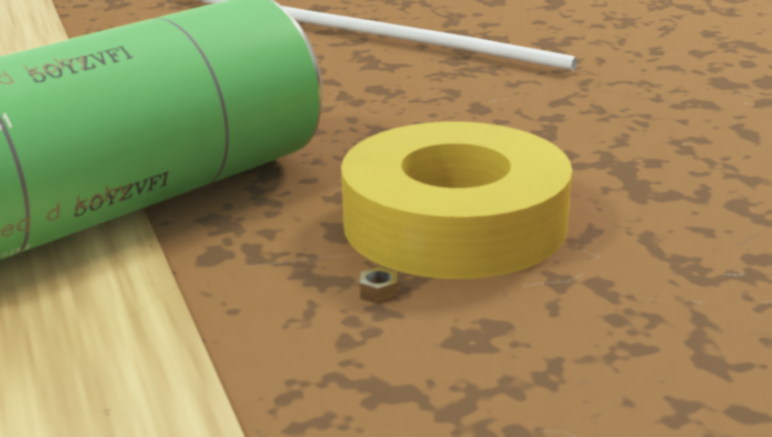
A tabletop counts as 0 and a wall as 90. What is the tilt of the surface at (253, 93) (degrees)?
76

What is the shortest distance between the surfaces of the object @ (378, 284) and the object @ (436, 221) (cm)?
0.8

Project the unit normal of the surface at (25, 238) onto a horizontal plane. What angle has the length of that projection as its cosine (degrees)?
35

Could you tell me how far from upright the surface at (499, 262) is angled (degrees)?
0

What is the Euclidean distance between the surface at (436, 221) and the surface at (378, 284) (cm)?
2.3

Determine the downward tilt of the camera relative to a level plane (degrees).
27

